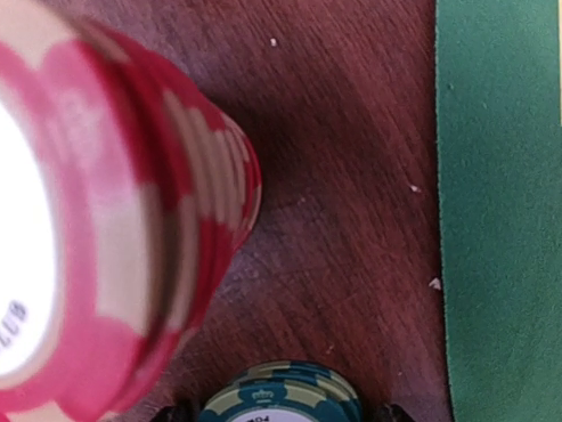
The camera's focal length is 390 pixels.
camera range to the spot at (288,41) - 0.077 m
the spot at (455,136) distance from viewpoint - 0.078 m
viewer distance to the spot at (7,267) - 0.023 m
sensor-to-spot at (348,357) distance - 0.088 m
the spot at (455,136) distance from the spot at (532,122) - 0.022 m
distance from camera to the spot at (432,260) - 0.085 m
